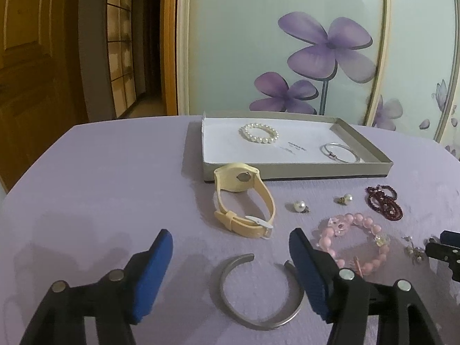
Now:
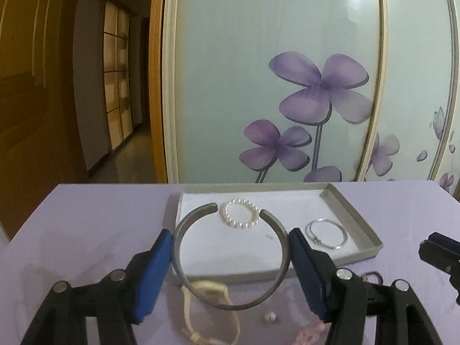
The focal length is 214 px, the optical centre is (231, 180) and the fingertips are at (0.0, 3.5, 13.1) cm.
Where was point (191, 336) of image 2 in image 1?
[226, 214]
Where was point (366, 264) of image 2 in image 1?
[379, 179]
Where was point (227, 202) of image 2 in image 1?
[246, 124]
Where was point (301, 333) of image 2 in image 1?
[332, 220]
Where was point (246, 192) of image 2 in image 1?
[264, 118]
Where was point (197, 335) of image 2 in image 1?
[231, 213]
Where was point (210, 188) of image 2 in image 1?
[230, 114]
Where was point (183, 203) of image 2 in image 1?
[205, 127]
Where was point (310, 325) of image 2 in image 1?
[340, 215]
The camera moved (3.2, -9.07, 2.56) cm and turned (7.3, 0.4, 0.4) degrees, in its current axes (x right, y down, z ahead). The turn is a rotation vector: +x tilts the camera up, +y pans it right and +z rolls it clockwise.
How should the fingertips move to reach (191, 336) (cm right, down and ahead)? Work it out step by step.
Match in image 1: (226, 214)
Lens distortion: too large to triangulate
Estimated depth ~ 15.6 cm
Right of the camera ~ -3.7 cm
Down from the camera ~ 14.4 cm
Offset = (right, down, depth) - fingertips = (-3.7, 14.4, 15.6) - (0.0, 3.5, 13.1) = (-3.7, 10.9, 2.5) cm
Between the fingers? no
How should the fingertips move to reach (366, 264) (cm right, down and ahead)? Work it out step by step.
Match in image 1: (379, 179)
Lens distortion: too large to triangulate
Estimated depth ~ 25.4 cm
Right of the camera ~ 20.1 cm
Down from the camera ~ 12.5 cm
Offset = (right, down, depth) - fingertips = (20.1, 12.5, 25.4) - (0.0, 3.5, 13.1) = (20.1, 9.0, 12.3) cm
Between the fingers? no
